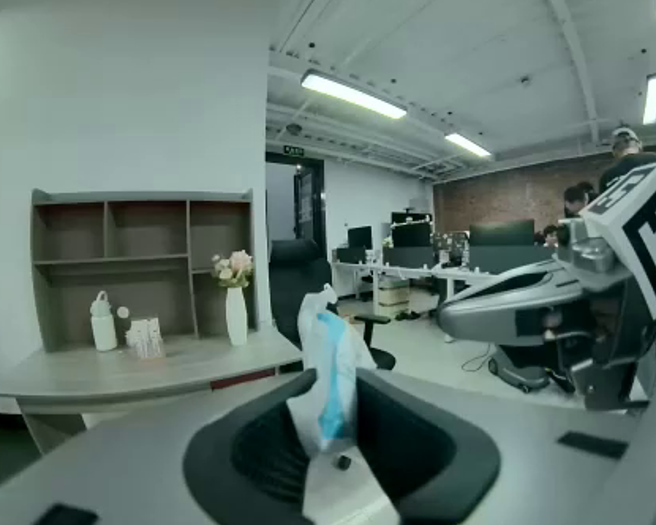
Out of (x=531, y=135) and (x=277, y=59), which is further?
(x=531, y=135)

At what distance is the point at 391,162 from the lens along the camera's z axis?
14.449ft

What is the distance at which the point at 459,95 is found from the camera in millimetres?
2313

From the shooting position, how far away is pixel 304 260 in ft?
5.070

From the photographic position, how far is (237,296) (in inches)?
32.09

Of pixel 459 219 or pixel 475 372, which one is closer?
pixel 475 372

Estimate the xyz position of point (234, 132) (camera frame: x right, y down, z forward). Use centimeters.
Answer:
(-43.9, -60.8, 98.4)

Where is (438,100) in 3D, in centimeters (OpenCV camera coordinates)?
(139.8, -203.8, 247.1)

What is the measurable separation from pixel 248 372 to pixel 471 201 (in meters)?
5.432

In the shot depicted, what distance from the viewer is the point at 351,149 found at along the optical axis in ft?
13.055

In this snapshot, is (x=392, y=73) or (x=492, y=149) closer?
(x=392, y=73)

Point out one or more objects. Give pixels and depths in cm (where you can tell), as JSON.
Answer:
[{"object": "white bottle", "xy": [106, 321]}, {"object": "vase", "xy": [237, 315], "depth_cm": 81.5}]

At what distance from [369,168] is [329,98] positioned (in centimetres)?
215.2

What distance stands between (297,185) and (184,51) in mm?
3383

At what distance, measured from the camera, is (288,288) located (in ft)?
4.784

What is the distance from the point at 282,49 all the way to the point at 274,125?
1178 mm

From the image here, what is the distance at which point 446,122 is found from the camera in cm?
301.0

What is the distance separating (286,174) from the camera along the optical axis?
389.1cm
